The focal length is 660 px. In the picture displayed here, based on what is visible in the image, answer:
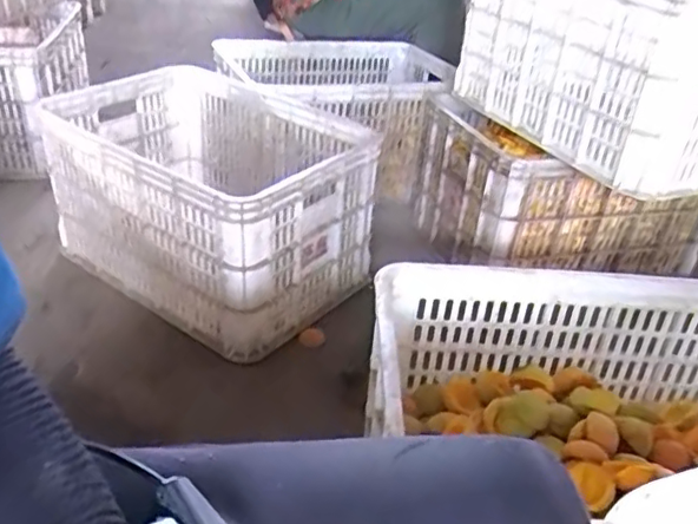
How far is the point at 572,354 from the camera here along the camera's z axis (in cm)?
84.9

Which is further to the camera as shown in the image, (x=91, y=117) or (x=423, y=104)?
(x=423, y=104)

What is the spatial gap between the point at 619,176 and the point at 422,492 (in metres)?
0.750

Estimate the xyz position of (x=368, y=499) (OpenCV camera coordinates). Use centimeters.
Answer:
(1.1, 13.1, 36.7)

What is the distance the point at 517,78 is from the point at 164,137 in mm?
691

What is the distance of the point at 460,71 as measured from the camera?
123.2 cm

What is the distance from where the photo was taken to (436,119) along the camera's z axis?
1.293 meters

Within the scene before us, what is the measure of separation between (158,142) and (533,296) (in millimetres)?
846

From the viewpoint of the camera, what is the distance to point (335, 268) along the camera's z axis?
3.740ft

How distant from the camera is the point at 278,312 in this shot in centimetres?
106.2

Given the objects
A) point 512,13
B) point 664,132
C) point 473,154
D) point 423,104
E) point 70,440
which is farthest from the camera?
point 423,104

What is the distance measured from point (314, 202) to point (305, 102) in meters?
0.295

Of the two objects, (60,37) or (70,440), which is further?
(60,37)

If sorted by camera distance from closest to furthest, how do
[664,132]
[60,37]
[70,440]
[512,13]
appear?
1. [70,440]
2. [664,132]
3. [512,13]
4. [60,37]

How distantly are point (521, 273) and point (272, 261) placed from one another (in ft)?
1.240

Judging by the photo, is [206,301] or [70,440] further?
[206,301]

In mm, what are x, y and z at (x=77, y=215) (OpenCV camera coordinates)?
(-469, -80, 1148)

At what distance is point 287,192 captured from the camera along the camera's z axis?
935mm

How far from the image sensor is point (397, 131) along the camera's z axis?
4.684ft

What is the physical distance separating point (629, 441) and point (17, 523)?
2.136 ft

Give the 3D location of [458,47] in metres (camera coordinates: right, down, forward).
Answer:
(0.244, -0.479, 1.487)

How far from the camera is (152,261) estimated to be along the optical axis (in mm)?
1074

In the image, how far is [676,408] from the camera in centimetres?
85.0
